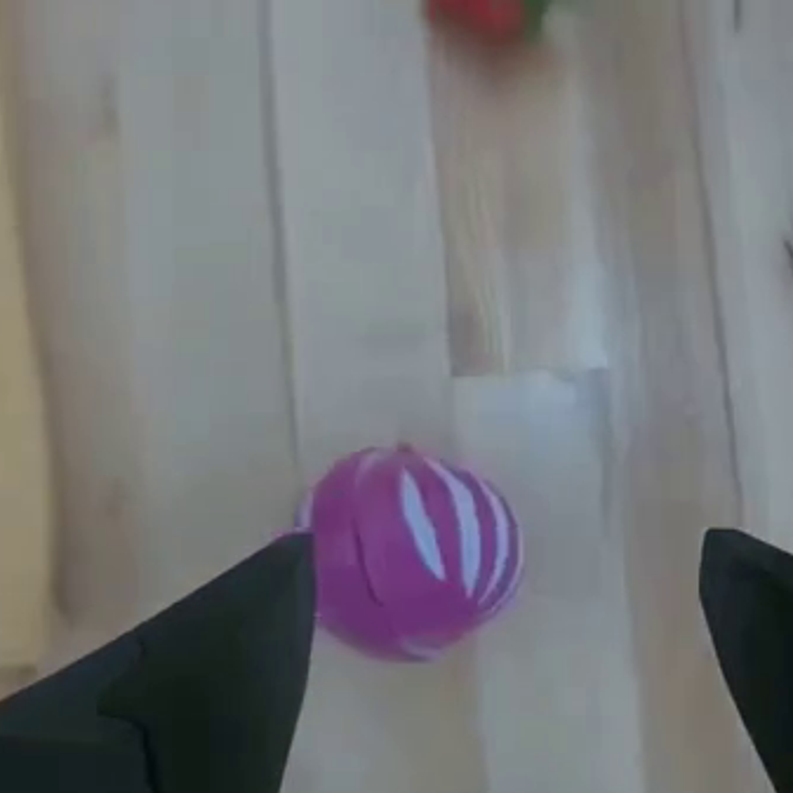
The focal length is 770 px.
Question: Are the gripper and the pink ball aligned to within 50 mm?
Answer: Yep

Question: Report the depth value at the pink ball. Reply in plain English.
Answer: The camera is separated from the pink ball by 162 mm.

